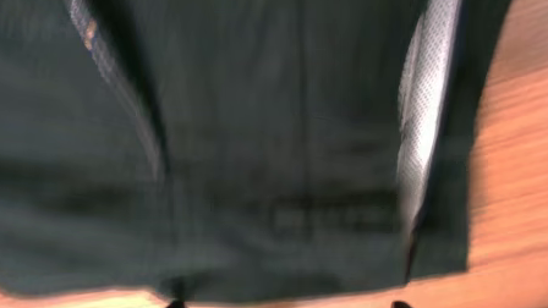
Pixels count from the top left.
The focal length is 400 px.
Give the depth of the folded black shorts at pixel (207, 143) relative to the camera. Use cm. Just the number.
21.1
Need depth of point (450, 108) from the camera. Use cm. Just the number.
18.4
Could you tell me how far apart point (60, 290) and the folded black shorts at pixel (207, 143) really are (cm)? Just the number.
20.4
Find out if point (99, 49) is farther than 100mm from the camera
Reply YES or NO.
YES
